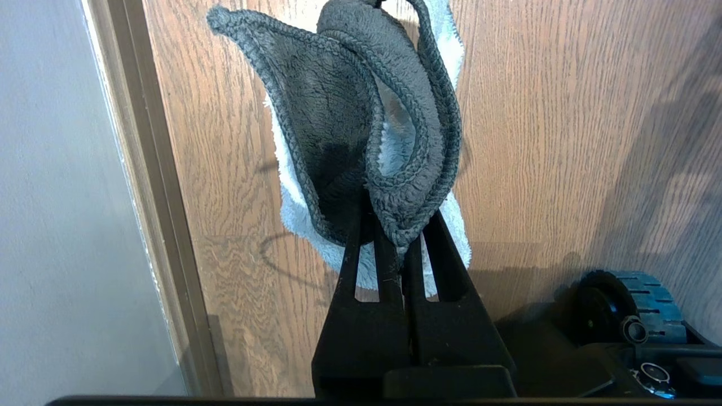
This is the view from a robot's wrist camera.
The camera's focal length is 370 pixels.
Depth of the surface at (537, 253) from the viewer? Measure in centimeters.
It's 53.1 cm away.
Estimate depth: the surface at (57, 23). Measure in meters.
Close to 0.321 m.
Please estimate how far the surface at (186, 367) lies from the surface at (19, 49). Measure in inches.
Close to 17.8 in.
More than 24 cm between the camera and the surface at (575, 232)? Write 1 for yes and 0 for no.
1
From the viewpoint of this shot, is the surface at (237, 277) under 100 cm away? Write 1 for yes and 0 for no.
1
